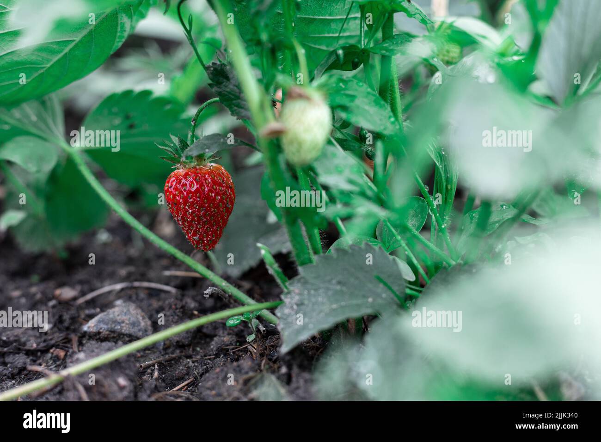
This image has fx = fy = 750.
Question: Where along the depth axis is the ripe red strawberry at (199, 198), counting from the camera?
Answer: 258 mm

Question: How far off is the strawberry stem at (154, 237) from whoever took this picture?
Answer: 281 mm

Question: Find the distance between the small stone at (120, 323) and the camera.
Answer: 287 mm

Question: Find the distance between the surface at (505, 162) and the camera.
Answer: 193 mm

Question: Let me know the depth of the surface at (166, 364).
Answer: 271 mm

Question: please estimate depth for the surface at (555, 157)
Answer: 193 mm

Question: Give me the range from the camera to the surface at (250, 267).
Answer: 341 mm

